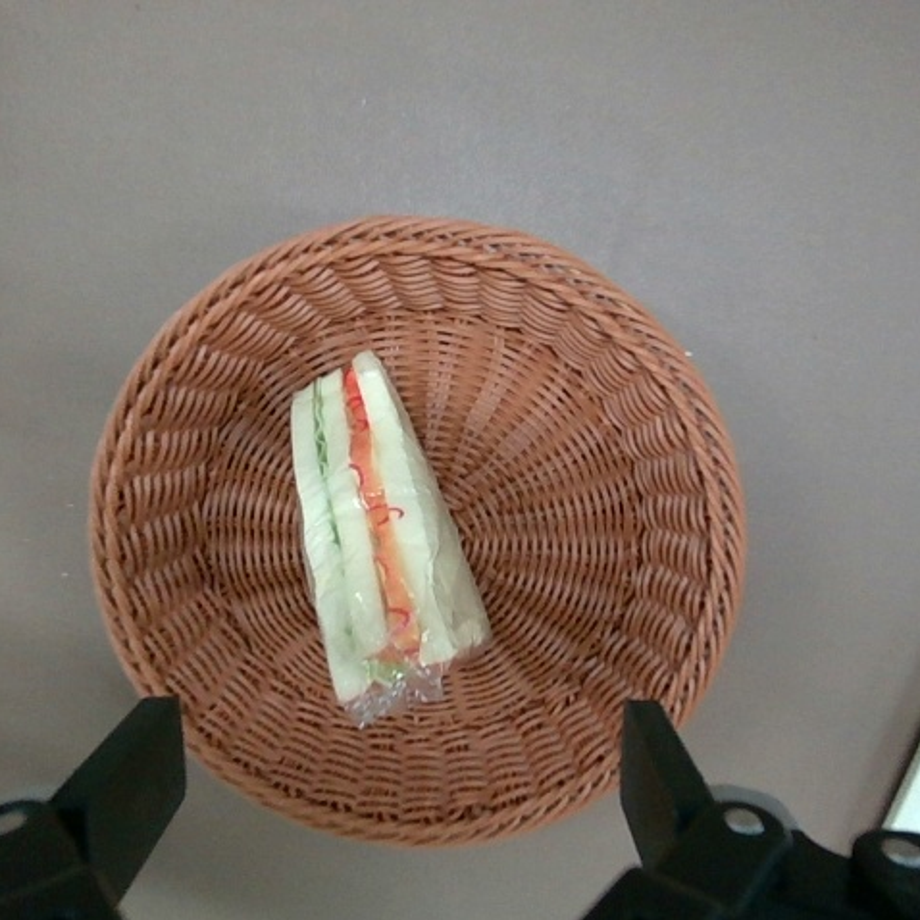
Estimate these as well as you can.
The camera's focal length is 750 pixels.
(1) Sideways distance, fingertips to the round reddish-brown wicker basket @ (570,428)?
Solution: Right: 65 millimetres
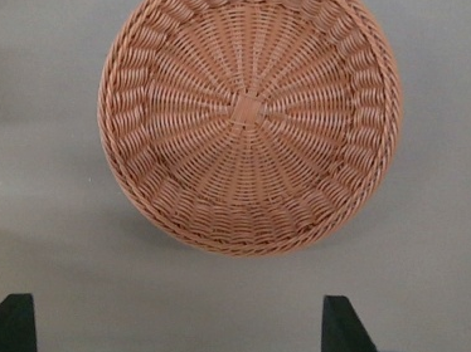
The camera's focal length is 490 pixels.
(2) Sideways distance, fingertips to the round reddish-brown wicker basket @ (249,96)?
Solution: Right: 47 millimetres
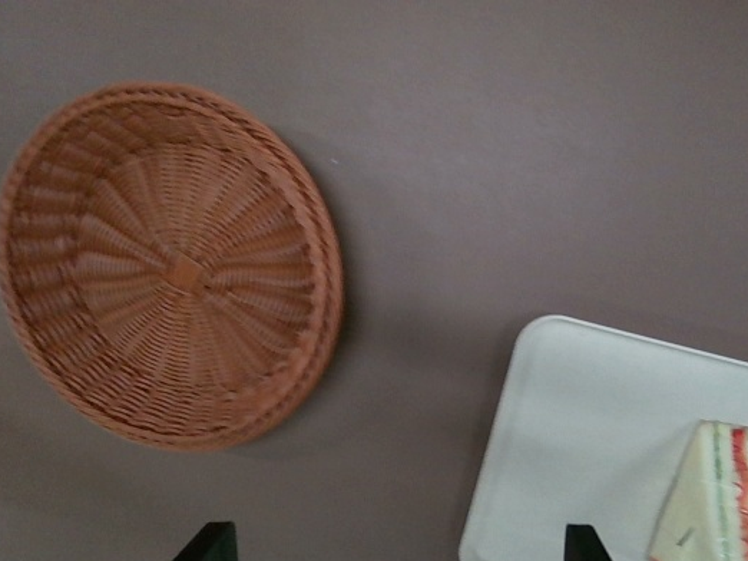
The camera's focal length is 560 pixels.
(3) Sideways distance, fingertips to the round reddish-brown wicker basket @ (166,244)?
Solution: Left: 227 millimetres
